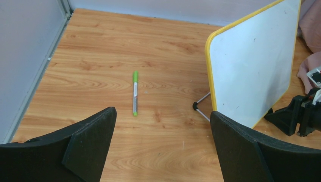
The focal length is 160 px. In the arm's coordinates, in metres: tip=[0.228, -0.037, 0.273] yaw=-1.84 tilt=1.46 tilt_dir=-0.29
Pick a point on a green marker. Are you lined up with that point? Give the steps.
Green marker: pixel (134, 93)
Spot straight below the gripper: (148, 165)
Error right in the image ≈ -0.050 m
Error up in the image ≈ 0.178 m
Image right, in the arm's axes = (cos(yaw), sin(yaw)) = (cos(-1.84), sin(-1.84)) = (-0.266, -0.964)
Image up, in the arm's axes = (-sin(yaw), cos(yaw)) = (0.964, -0.266)
Move = error right · image right + error up · image up = -0.050 · (-0.266, -0.964) + 0.178 · (0.964, -0.266) = (0.185, 0.001) m
Target = tip + move = (0.228, -0.037) + (0.185, 0.001) = (0.413, -0.036) m
Length of the move = √(0.185² + 0.001²) = 0.185 m
Lined up (within 0.02 m)? 0.185 ≥ 0.02, so no
